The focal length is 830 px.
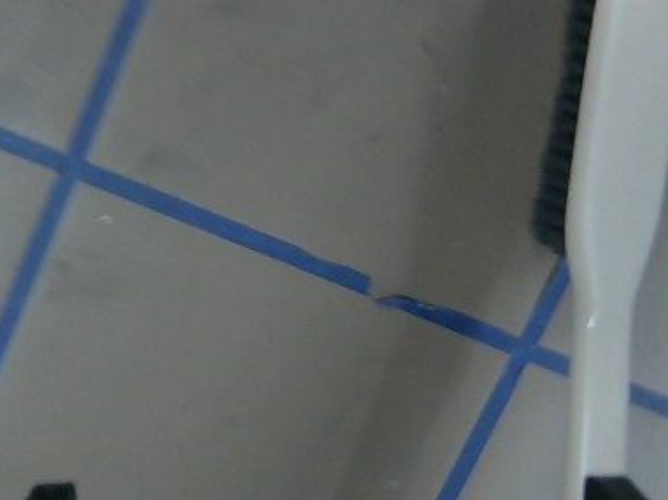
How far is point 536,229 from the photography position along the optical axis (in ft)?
1.338

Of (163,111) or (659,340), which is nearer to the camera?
(163,111)

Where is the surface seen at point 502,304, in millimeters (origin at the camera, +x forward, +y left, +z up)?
(416, -82, -26)

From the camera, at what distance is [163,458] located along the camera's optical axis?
417 mm

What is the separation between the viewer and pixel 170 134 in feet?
1.238

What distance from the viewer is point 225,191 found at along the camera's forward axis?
38.7 cm

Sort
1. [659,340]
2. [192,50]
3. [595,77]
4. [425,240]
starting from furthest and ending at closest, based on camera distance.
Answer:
[659,340]
[425,240]
[192,50]
[595,77]

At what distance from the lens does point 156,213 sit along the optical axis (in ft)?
1.266

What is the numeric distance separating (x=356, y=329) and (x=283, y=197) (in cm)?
7.6

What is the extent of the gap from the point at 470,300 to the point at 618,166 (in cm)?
10.1

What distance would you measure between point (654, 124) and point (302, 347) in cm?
18.8

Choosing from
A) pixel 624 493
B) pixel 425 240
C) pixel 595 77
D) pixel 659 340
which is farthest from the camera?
pixel 659 340

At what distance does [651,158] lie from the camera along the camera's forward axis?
0.349 metres

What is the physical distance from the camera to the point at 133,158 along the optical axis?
1.240 ft

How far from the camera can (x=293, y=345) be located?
41.0cm

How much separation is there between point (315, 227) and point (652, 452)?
212 mm

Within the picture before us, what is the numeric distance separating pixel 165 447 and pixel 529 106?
24.4cm

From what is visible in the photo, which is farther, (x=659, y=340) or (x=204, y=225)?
(x=659, y=340)

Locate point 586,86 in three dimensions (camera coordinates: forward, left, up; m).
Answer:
(0.349, -0.105, 0.068)

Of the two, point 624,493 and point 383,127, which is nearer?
point 624,493

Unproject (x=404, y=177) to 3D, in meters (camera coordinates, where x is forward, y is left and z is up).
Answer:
(0.394, -0.033, 0.035)

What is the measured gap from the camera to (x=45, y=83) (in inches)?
14.37

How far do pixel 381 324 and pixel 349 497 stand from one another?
9.4 cm
